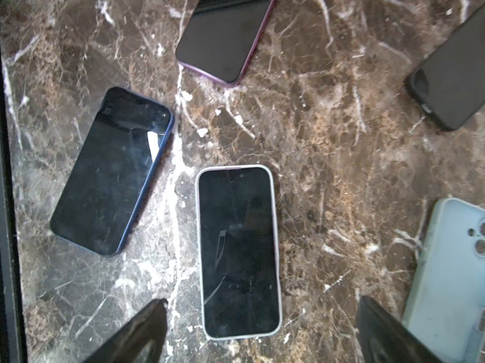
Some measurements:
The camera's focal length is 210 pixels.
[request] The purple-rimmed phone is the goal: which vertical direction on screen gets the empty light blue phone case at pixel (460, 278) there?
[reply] up
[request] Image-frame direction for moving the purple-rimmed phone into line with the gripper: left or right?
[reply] right
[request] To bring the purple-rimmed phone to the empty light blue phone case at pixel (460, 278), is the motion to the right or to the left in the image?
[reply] right
